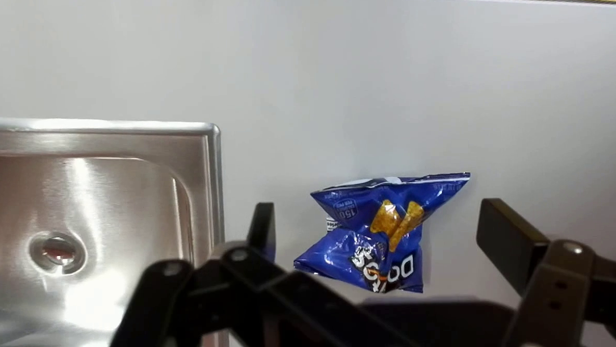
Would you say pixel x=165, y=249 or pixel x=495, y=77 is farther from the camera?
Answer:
pixel x=165, y=249
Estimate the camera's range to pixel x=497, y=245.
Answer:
It's roughly 14.6 cm from the lens.
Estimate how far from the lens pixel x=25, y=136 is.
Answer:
31.9 cm from the camera.
